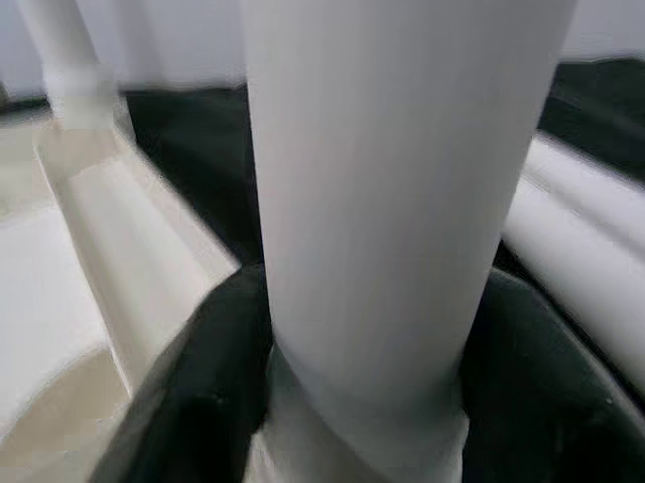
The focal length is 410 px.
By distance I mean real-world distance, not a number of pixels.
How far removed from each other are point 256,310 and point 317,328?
0.014 metres

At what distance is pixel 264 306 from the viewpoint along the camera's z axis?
70 millimetres

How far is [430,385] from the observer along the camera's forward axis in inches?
2.49

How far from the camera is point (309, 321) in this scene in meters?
0.059

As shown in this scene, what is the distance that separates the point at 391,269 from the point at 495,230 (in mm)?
16

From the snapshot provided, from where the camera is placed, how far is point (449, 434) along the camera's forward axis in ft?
0.229

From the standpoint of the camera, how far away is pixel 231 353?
0.060 m

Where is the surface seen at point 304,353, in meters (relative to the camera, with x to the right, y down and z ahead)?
(-0.002, 0.018, 0.062)

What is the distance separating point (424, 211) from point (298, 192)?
1.6 centimetres

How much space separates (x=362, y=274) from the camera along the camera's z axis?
0.174 feet

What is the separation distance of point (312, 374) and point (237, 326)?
1.4cm

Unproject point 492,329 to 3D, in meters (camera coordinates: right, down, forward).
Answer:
(0.027, 0.015, 0.064)

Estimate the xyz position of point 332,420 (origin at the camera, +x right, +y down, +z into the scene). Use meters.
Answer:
(0.002, 0.030, 0.066)

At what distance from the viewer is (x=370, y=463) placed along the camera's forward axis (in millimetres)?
69

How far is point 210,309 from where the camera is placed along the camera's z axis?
0.068 meters

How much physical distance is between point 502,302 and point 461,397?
19 mm

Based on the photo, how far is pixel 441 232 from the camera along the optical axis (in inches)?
2.04

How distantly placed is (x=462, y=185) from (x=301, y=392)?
1.64 inches
